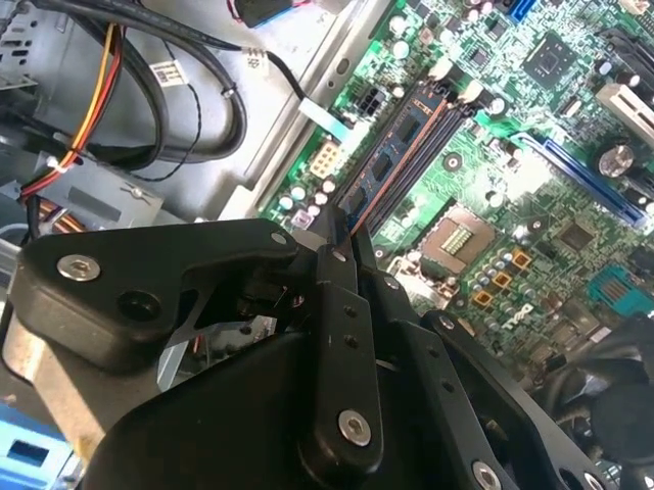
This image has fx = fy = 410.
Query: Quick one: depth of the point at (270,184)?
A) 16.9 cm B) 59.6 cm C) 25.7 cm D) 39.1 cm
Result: C
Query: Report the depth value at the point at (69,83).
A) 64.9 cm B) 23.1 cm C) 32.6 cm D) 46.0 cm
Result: B
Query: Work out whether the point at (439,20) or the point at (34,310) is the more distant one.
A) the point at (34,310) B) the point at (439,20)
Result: B
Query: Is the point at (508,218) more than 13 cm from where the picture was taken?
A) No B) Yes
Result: B
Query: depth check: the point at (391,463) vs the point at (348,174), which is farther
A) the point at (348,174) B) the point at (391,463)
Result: A
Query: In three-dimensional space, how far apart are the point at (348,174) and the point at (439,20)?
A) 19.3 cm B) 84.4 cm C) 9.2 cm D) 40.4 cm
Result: C
